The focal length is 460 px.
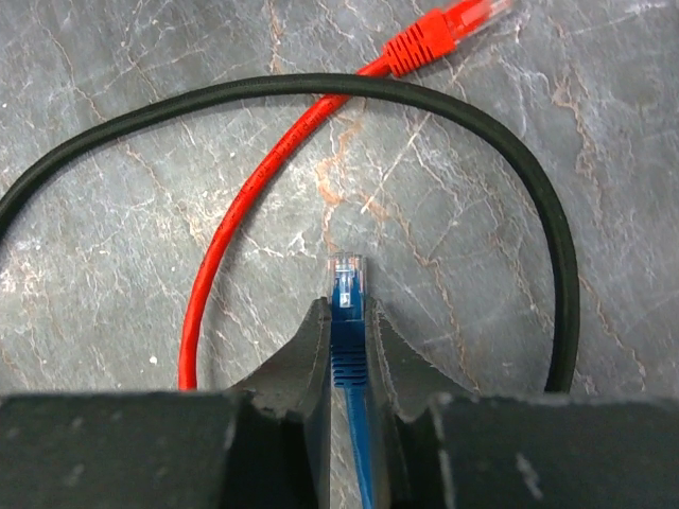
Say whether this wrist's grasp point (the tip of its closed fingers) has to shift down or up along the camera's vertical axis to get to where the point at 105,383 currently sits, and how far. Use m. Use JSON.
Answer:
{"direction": "down", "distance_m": 0.030}

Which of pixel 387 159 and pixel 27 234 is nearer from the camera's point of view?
pixel 387 159

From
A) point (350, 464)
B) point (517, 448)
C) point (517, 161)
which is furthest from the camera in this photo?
point (350, 464)

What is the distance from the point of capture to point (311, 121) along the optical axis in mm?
158

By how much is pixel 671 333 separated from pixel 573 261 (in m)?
0.044

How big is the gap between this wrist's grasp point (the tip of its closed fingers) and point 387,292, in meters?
0.014

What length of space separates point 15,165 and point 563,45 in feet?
0.676

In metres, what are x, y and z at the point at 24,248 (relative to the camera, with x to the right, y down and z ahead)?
(-0.121, -0.002, 0.180)

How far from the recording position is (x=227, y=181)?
6.53 inches

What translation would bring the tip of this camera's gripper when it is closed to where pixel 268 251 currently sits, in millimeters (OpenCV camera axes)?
(-29, -19, 13)

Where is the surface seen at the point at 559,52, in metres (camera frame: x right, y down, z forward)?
(0.072, -0.066, 0.147)

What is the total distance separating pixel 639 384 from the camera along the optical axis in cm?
13.9

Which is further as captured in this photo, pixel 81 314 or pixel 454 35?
pixel 81 314

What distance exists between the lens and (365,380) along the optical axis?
0.471ft

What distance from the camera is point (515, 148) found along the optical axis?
0.132 m

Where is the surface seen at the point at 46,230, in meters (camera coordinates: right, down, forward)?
(-0.112, -0.009, 0.178)

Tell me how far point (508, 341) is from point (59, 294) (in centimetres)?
16.4

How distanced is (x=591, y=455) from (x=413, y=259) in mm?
123

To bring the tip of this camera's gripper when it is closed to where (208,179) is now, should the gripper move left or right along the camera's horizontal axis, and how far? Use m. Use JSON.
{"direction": "left", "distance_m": 0.051}

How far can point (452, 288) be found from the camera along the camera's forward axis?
0.493 feet

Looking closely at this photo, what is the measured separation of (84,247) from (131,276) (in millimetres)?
22

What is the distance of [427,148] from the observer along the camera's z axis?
154 mm

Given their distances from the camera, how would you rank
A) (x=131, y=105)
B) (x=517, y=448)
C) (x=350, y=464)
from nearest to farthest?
(x=517, y=448) → (x=350, y=464) → (x=131, y=105)

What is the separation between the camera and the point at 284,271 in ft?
0.527

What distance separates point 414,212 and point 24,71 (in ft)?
0.532

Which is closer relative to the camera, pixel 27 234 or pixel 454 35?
pixel 454 35

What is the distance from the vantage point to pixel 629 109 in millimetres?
142
